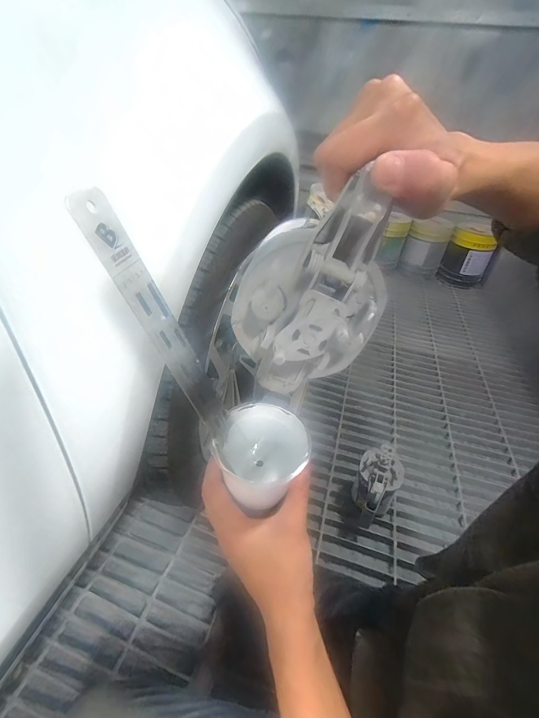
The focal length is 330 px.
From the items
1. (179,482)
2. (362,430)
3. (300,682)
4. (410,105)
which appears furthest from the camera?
(362,430)

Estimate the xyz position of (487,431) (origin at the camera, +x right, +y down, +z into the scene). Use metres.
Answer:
(0.765, 0.253, 1.168)

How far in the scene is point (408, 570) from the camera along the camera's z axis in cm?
82.6

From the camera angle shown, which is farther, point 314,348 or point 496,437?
point 496,437

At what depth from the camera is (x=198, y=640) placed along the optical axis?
2.263ft

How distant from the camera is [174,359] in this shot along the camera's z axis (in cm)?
24.9

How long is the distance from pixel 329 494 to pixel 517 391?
0.925 m

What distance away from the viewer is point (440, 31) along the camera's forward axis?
1508 millimetres

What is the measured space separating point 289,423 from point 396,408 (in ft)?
3.364

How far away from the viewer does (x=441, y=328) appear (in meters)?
1.663

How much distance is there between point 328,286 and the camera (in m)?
0.219

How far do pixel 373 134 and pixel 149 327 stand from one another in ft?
0.599

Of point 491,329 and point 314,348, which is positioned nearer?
point 314,348

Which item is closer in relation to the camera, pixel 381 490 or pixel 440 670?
pixel 440 670

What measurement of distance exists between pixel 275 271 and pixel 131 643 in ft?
2.751

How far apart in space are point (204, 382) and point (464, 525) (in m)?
0.963

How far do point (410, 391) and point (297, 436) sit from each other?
3.687 feet

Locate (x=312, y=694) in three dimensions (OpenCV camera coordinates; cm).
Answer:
(2.9, 22.5, 23.1)

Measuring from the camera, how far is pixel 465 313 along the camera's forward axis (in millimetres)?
1797

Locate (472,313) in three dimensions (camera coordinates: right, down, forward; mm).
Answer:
(1116, -252, 1806)

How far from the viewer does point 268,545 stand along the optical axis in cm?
27.4

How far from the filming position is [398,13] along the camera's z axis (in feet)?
4.712

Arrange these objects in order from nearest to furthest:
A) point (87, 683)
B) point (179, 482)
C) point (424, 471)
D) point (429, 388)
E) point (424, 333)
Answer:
point (179, 482)
point (87, 683)
point (424, 471)
point (429, 388)
point (424, 333)
